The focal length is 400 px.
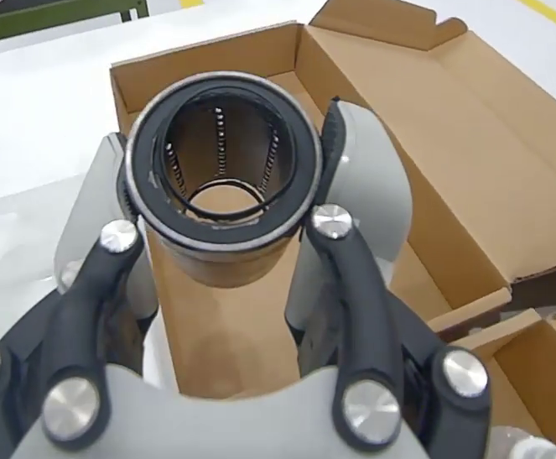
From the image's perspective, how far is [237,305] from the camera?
329 mm

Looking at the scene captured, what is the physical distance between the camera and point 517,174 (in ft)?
1.205

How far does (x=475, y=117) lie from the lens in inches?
16.66

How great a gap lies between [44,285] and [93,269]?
11.73 inches

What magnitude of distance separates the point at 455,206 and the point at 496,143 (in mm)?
147

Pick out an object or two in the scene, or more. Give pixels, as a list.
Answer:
- metal sleeve (224, 211)

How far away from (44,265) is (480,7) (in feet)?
6.482

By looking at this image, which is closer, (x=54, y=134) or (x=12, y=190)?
(x=12, y=190)

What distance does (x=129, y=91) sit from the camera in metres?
0.395

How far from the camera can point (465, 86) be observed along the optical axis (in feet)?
1.574

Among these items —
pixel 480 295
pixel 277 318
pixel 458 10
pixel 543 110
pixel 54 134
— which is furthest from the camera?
pixel 458 10

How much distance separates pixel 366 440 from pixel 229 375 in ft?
0.846

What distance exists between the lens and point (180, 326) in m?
0.319

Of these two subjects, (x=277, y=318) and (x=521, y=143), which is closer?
(x=277, y=318)

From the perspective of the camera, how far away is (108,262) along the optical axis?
0.083 metres

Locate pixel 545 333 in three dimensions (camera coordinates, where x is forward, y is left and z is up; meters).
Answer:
(0.263, -0.157, -0.061)

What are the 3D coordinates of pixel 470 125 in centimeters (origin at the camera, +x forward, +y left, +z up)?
(40.1, -19.1, 10.1)

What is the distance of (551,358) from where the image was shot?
26.6 cm
